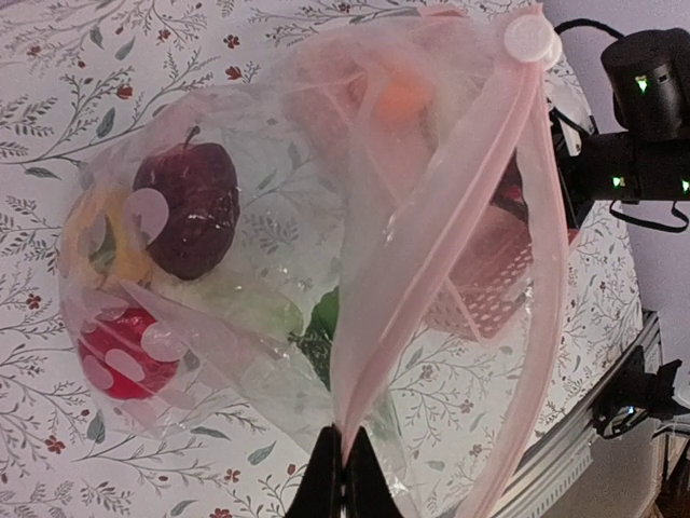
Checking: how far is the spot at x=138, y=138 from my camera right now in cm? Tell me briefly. Close to 27.5 cm.
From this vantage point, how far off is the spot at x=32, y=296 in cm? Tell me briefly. About 23.2 cm.
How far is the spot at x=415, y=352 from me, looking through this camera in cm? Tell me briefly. Depth: 34.9 cm.
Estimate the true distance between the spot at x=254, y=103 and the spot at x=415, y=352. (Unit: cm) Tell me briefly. About 28.1 cm apart.
